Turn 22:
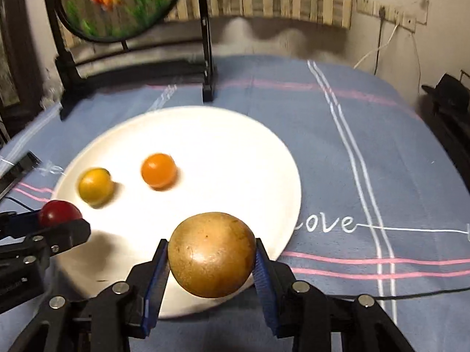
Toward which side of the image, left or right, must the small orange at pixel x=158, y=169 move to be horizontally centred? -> Right
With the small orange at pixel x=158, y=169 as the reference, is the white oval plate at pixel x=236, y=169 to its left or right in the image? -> Right
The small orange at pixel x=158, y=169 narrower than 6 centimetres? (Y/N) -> Y
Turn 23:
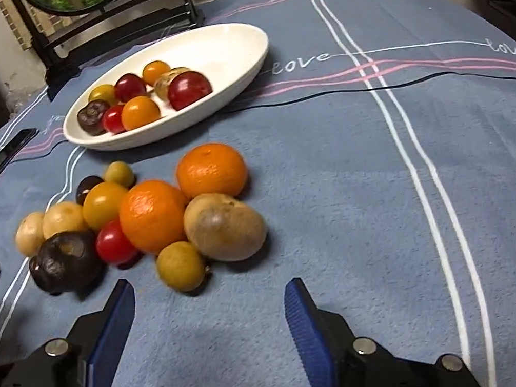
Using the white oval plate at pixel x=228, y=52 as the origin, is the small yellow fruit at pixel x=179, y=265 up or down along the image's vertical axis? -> Down
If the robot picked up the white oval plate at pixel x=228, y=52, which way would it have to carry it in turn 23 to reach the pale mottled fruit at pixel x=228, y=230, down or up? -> Down
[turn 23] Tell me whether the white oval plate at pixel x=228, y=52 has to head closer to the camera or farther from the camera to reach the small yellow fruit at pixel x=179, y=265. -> Closer
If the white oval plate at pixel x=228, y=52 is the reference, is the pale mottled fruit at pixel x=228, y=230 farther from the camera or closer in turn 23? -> Closer
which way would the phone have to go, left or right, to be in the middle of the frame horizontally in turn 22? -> Right
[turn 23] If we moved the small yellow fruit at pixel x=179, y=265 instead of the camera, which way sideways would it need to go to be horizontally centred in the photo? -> Right
